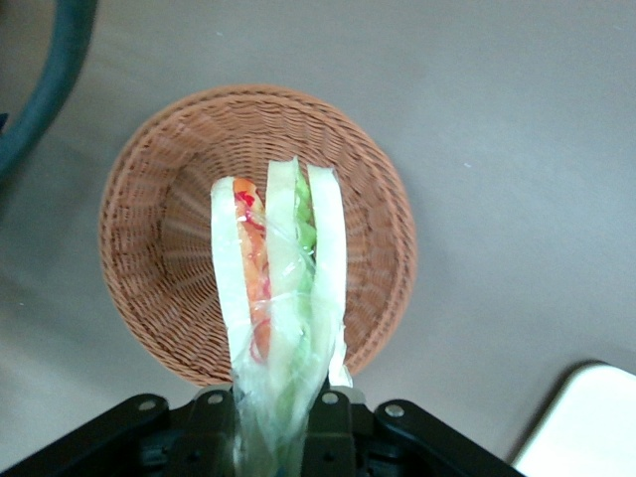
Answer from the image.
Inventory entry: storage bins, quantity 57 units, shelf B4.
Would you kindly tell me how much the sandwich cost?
I'm sorry, but I can't tell the sandwich's price from the photo.
Distance of the plastic-wrapped triangular sandwich located at (278,297) relative to the round reddish-brown wicker basket located at (148,199)? Report lengths in metres. Roughly is fine.
0.30 m
depth of the plastic-wrapped triangular sandwich located at (278,297)
Report lengths in metres. Roughly is fine.
0.13 m
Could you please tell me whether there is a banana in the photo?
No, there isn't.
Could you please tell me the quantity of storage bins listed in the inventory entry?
57 units.
the depth at pixel (511,26)? Report lengths in metres. Roughly is fine.
0.34 m
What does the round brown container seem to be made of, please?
It seems to be made of woven wicker or a similar material.
